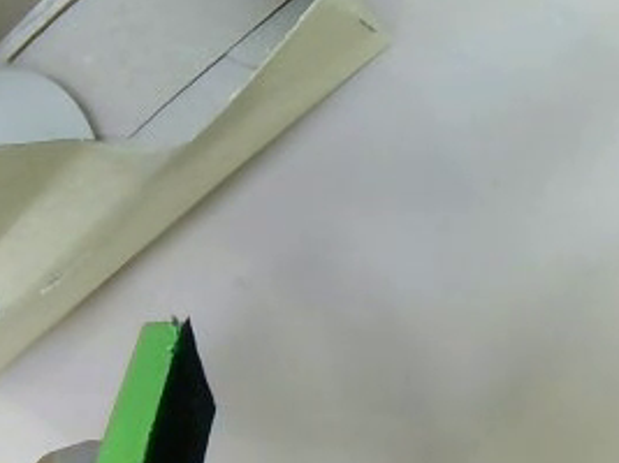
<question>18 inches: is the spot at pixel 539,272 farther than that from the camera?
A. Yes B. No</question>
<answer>B. No</answer>
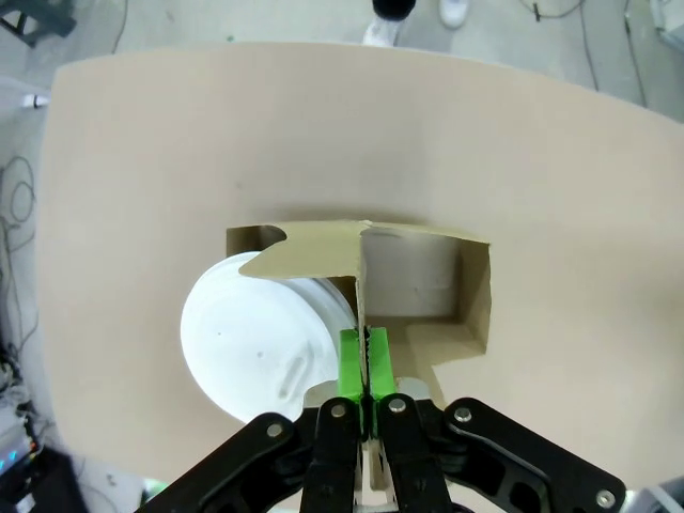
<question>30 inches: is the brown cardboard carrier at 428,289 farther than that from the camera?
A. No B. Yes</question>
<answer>A. No</answer>
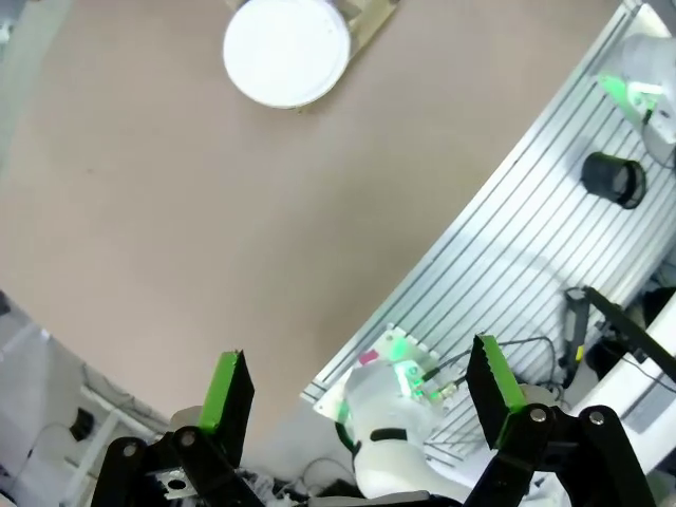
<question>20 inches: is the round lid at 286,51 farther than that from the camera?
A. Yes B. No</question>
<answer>B. No</answer>
